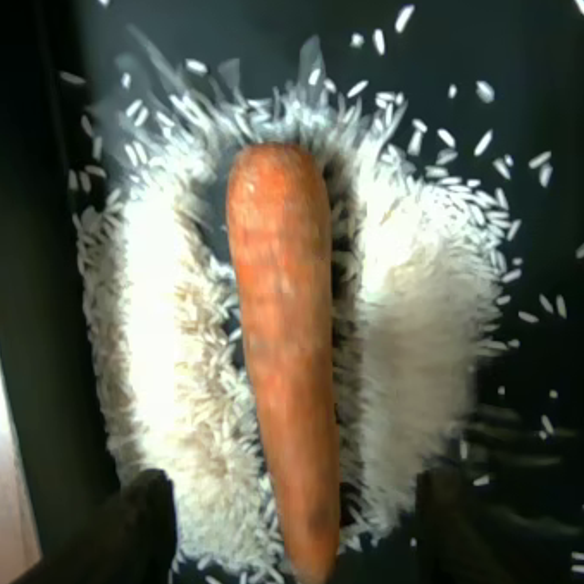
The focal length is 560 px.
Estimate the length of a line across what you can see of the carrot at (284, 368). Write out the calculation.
True span ~ 2.4 cm
Edge pixels: (249, 371), (331, 366)
Apparent span = sqrt((331 - 249)**2 + (371 - 366)**2) = 82 px
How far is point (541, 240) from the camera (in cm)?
17.0
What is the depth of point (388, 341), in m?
0.17
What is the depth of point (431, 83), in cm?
16.2
